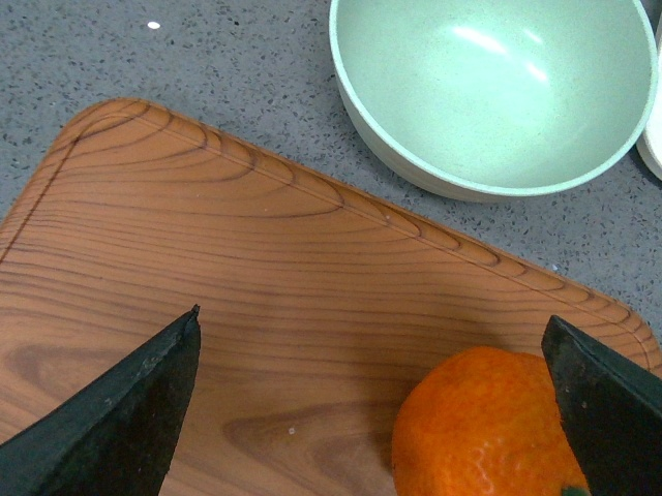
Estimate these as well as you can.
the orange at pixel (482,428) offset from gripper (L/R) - Right 3.3 centimetres
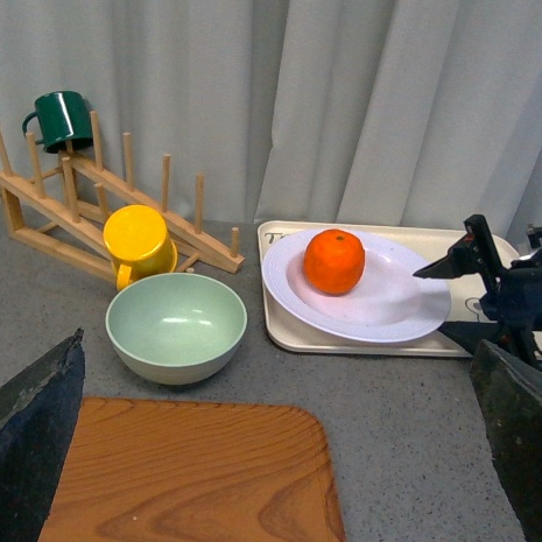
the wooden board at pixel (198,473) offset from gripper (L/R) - Left 3.7 centimetres
